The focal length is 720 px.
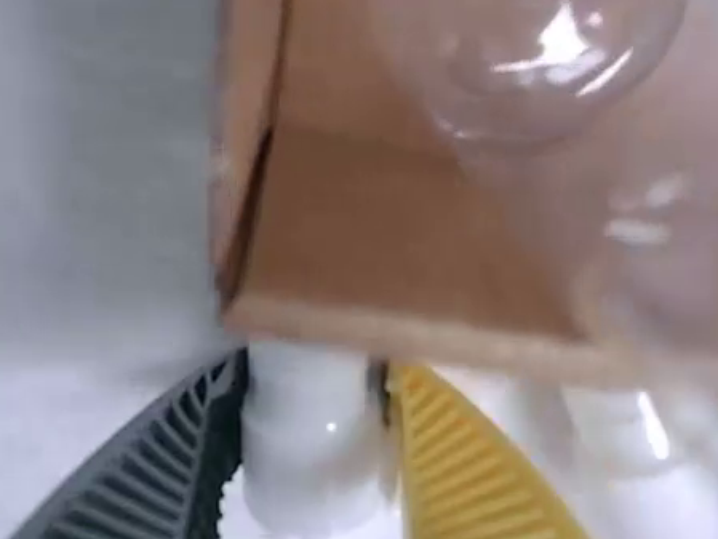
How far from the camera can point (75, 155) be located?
0.387 ft

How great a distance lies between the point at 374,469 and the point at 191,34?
7.5cm

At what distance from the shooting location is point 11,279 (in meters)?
0.126

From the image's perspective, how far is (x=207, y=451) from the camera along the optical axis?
0.331 feet

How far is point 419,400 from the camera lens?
11.0cm

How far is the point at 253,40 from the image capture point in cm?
10.5

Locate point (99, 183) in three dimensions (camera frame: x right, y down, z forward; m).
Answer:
(-0.044, -0.015, 0.120)

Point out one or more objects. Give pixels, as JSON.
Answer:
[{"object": "box", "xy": [376, 239]}]

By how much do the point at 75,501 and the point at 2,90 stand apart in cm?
6.7

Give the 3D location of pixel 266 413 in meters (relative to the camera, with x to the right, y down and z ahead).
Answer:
(-0.014, 0.022, 0.112)

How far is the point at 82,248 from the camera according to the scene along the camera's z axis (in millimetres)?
125

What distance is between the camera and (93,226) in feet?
0.404

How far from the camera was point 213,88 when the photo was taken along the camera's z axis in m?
0.115

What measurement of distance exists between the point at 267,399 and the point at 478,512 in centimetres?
3.6

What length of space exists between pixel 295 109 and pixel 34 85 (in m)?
0.042
